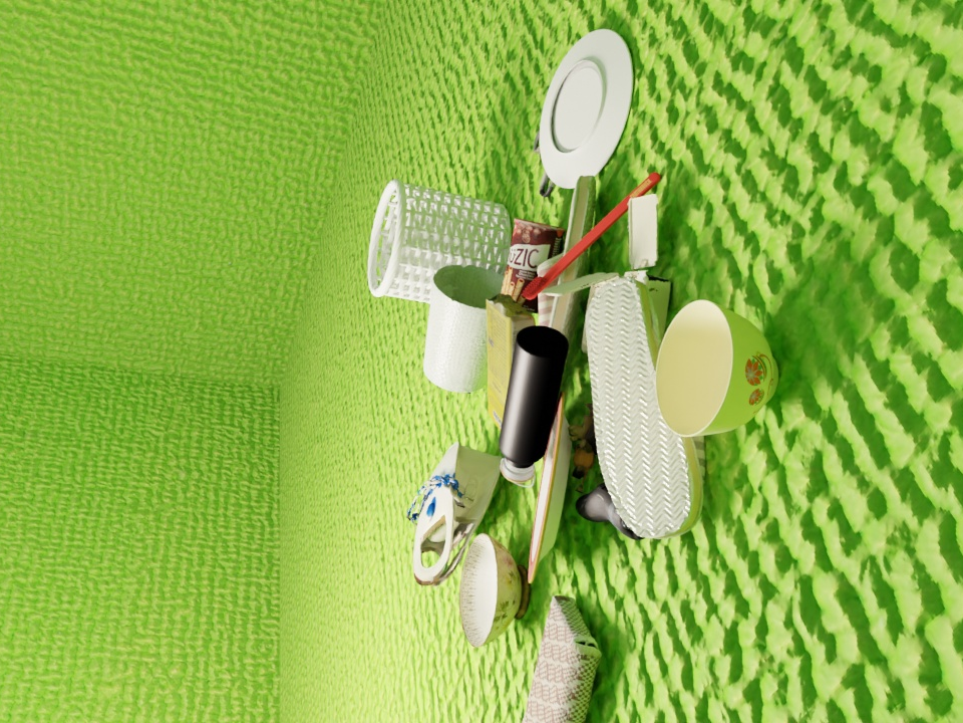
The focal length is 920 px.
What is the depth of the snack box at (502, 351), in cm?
121.5
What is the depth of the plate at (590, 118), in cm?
121.5
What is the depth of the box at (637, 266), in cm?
102.5
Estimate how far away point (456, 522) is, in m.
1.304
